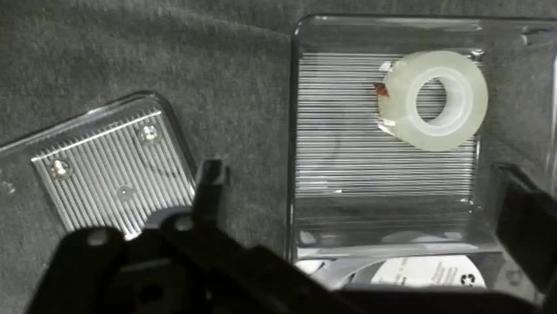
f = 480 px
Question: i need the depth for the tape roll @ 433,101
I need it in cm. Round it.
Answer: Approx. 27 centimetres

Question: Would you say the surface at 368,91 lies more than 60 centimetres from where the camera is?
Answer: No

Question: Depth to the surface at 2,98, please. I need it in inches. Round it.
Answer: Approx. 10 inches

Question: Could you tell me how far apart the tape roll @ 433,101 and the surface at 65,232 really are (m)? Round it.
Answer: Approx. 0.22 metres

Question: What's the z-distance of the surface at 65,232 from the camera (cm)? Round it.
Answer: Approx. 28 centimetres

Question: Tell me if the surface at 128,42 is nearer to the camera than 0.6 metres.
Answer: Yes

